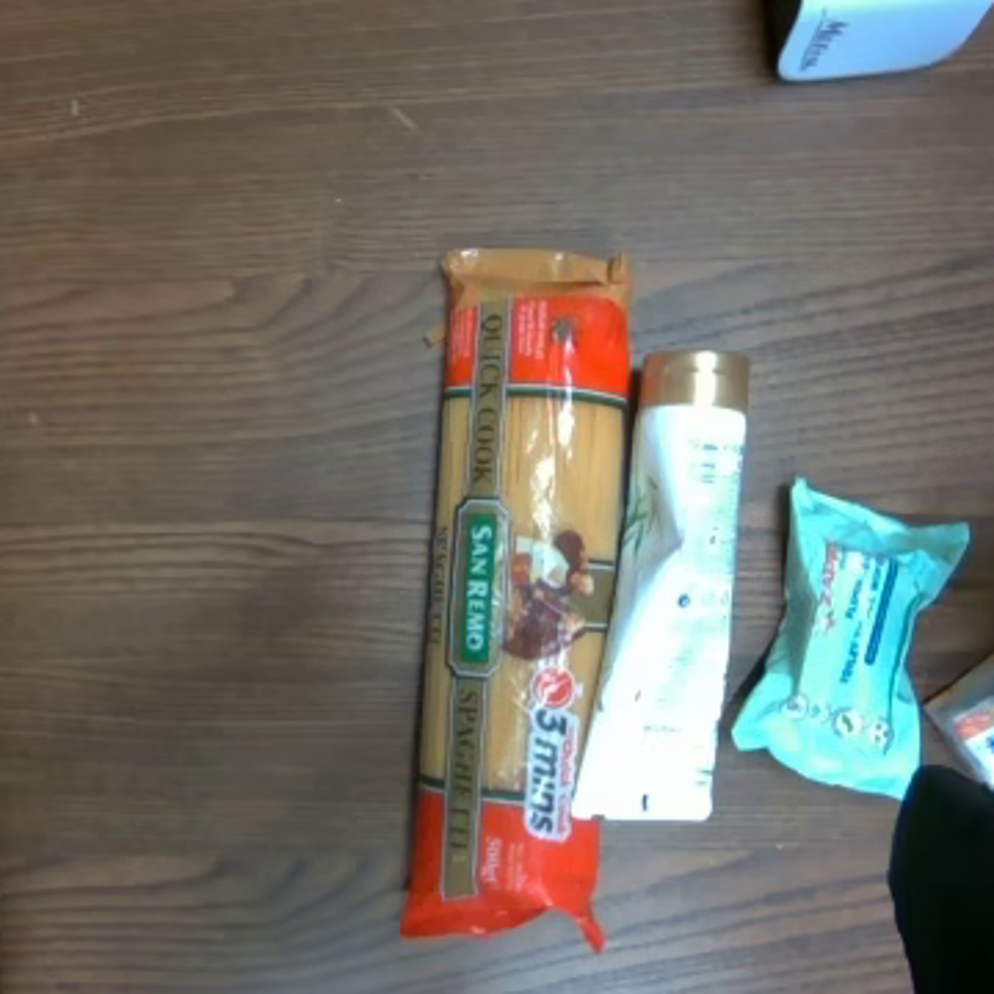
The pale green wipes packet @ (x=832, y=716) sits 36 centimeters from the gripper's fingertips.
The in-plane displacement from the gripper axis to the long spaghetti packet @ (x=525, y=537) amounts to 5 centimeters right and 12 centimeters down.
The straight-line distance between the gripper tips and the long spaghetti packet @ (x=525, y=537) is 31 centimeters.
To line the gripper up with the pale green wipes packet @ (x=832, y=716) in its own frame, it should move 19 centimeters right and 19 centimeters down.
